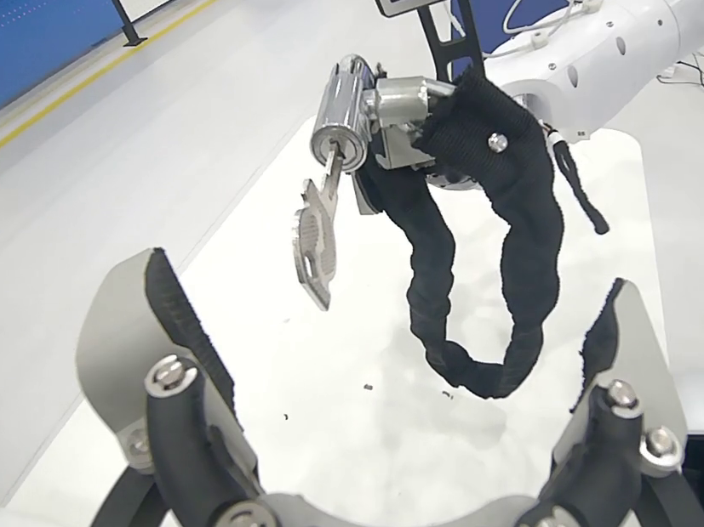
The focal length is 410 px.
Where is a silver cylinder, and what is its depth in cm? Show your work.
Location: (341, 127)
Edge pixels: (320, 106), (367, 117)
Span in pixels = sqrt((367 - 320)^2 + (117 - 106)^2) = 48 px
Physical span: about 1.6 cm
Distance = focal length * physical span / span in pixels = 410 * 1.6 / 48 = 13.7 cm
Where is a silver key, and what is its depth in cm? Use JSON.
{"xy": [314, 223], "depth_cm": 10.7}
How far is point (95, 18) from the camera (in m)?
2.674
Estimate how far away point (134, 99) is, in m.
2.356
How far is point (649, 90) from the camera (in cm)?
188.2
